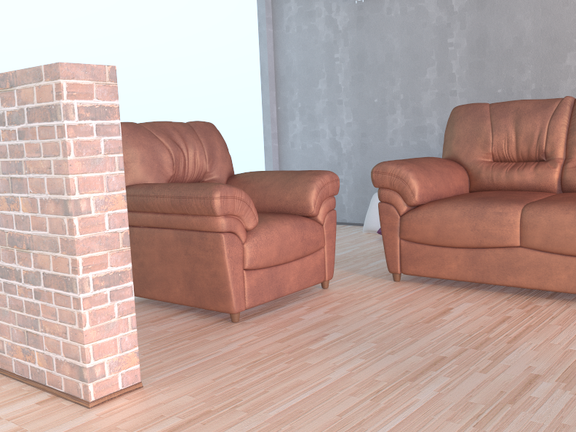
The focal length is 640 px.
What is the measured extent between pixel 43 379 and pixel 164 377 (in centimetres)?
40

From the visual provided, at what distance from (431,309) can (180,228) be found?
1199mm

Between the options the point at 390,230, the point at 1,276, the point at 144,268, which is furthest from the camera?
the point at 390,230

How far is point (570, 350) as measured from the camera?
2.32 m

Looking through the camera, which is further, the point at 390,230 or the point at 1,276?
the point at 390,230

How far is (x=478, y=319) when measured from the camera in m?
2.75

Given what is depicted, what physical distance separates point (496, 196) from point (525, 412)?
165 centimetres

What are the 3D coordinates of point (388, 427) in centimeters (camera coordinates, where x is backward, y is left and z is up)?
(-179, -28, -59)

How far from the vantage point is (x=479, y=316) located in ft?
9.16

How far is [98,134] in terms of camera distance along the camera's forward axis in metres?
1.99

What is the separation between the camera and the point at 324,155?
19.0 ft

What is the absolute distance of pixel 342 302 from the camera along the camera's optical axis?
3121 mm

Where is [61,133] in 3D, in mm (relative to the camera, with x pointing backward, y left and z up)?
(-1918, 672, 245)

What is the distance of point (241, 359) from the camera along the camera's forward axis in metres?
2.39

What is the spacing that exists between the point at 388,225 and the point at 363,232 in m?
1.80

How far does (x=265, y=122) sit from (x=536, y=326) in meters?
3.89

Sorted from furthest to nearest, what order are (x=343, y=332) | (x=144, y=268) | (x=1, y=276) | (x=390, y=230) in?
(x=390, y=230) → (x=144, y=268) → (x=343, y=332) → (x=1, y=276)

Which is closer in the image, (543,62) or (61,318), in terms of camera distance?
(61,318)

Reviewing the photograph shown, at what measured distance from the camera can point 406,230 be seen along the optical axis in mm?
3376

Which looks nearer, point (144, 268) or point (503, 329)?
point (503, 329)

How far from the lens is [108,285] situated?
2.05 metres

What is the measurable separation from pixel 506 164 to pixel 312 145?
2417 millimetres

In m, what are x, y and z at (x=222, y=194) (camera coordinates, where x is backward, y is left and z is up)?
(-2.71, 0.28, 0.09)
